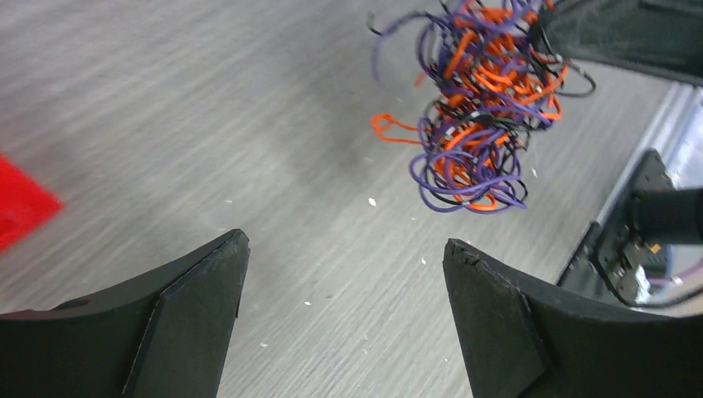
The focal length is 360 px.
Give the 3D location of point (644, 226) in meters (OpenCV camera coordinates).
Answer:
(0.326, 0.030, 0.394)

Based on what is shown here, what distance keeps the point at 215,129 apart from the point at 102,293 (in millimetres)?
138

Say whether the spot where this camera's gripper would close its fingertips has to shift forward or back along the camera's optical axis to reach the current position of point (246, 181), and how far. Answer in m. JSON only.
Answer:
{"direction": "forward", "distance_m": 0.062}

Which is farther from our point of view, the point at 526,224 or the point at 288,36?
the point at 526,224

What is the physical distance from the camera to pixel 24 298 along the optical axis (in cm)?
16.0

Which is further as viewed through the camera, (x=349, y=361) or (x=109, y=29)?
(x=349, y=361)

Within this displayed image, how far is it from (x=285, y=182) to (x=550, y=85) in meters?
0.150

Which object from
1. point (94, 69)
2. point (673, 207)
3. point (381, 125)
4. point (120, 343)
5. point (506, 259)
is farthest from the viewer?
point (673, 207)

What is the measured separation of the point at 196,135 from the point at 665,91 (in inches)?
24.37

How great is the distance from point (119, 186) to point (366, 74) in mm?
173

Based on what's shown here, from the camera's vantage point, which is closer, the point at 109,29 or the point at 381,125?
the point at 109,29

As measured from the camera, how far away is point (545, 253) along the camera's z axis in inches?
13.39

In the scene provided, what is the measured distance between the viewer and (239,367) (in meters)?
0.201

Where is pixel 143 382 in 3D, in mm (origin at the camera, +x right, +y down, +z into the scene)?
(-44, 39, 75)

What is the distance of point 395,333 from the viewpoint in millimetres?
252

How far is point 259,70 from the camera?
0.221 metres

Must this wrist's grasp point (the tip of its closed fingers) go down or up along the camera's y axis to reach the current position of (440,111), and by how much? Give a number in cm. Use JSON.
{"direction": "up", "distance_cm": 6.0}

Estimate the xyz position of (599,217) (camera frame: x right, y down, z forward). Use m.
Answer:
(0.273, 0.020, 0.390)

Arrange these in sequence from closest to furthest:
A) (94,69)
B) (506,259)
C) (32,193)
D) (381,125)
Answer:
1. (32,193)
2. (94,69)
3. (381,125)
4. (506,259)

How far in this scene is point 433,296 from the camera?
271mm

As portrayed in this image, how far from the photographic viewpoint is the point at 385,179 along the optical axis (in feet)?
0.849

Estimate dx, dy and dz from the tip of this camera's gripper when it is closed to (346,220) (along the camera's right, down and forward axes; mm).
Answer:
(0, -4, 92)

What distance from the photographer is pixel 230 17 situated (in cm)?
21.5

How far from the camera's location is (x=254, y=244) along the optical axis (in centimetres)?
21.1

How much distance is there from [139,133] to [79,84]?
3.4cm

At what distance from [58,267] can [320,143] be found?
0.502 feet

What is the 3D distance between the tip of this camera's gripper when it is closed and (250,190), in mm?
88
